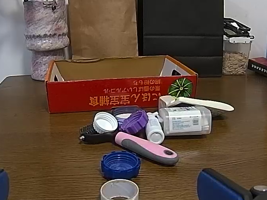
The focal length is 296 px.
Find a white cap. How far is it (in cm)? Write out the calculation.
Position in the image: (105, 121)
Opposite edges: (92, 122), (117, 122)
Size in the image = 117 - 92 = 25 px
Real size ≈ 4.3 cm
Distance = focal length × real size / size in the image = 296 × 4.3 / 25 = 50.9 cm
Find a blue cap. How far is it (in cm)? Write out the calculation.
Position in the image: (120, 165)
Opposite edges: (100, 165), (141, 165)
Size in the image = 141 - 100 = 41 px
Real size ≈ 5.4 cm
Distance = focal length × real size / size in the image = 296 × 5.4 / 41 = 39.0 cm
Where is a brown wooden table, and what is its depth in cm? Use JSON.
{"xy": [34, 135], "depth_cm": 52.1}
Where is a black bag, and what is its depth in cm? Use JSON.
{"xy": [179, 21], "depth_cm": 82.3}
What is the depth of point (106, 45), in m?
0.88
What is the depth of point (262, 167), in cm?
39.0
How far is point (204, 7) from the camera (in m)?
0.81
